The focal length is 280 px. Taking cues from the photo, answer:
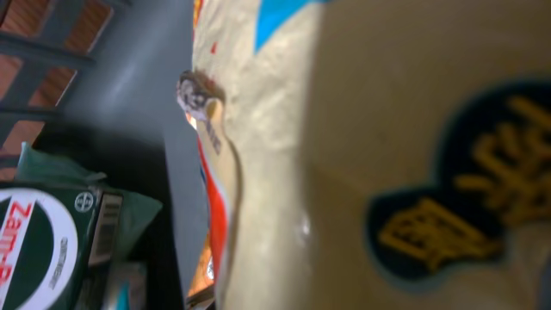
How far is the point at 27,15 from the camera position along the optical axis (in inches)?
4.36

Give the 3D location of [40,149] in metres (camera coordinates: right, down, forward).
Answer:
(-0.135, -0.004, 0.158)

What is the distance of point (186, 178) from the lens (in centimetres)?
15.6

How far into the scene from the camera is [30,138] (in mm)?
149

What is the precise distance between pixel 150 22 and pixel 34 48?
0.167 feet

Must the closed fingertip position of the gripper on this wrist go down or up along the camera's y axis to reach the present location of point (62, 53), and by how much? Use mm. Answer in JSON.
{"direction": "up", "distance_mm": 80}

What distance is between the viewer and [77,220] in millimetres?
128

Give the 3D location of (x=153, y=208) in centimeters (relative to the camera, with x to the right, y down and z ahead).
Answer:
(-6.9, 3.0, 15.7)

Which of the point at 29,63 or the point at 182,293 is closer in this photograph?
the point at 29,63

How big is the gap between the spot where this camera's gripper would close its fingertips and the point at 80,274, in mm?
96

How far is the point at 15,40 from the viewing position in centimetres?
11.0

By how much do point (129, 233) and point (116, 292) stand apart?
0.029 metres

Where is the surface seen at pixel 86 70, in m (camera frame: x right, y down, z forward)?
(-0.097, -0.044, 0.141)

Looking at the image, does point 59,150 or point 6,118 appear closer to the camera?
point 6,118

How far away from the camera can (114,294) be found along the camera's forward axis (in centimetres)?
14.1

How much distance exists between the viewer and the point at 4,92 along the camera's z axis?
0.123 metres

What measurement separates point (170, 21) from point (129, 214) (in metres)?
0.104

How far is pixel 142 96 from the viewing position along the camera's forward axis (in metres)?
0.154

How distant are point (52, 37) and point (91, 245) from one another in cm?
9.4

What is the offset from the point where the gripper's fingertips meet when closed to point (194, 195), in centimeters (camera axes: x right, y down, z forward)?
(-4.5, -1.2, 6.1)

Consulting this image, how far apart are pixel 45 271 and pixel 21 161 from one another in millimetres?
64

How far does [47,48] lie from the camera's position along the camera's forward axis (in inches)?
4.74

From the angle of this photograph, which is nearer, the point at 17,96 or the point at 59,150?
the point at 17,96

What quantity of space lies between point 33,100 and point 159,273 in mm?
114
